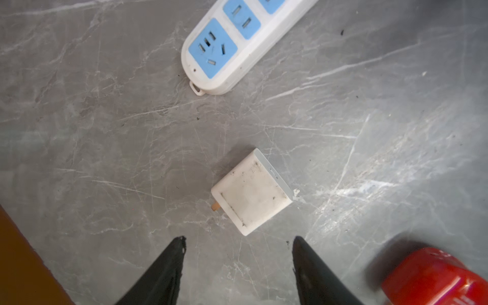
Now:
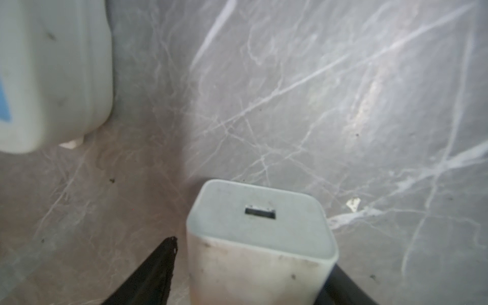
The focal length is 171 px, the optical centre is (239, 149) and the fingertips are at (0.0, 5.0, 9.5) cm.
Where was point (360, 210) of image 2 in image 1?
[297, 196]
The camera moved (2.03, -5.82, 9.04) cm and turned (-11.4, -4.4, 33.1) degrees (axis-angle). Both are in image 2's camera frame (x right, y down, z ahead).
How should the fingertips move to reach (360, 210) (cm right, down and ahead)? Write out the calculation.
Match in image 1: (297, 196)
Lens distortion: small
With the camera's turn undone = (297, 196) rotated by (11.4, 4.4, -33.1) degrees = (318, 120)
Parallax in y = 120 - 210 = -90 px
Pixels from centre = 120 - 149 = -29 px
Depth = (focal length · move down - pixels from centre · move ahead) / parallax = (171 · (-5.82) - (-29) · 9.04) / (-90) = (-995.22 - (-262.16)) / (-90) = -733.06 / (-90) = 8.1 cm
Right of the camera ≈ 5.8 cm
Down from the camera ≈ 2.7 cm
Offset = (right, down, depth) - fingertips = (5.8, 2.7, 8.1) - (0.0, 5.0, 9.5) = (5.8, -2.3, -1.4) cm
Between the fingers? no
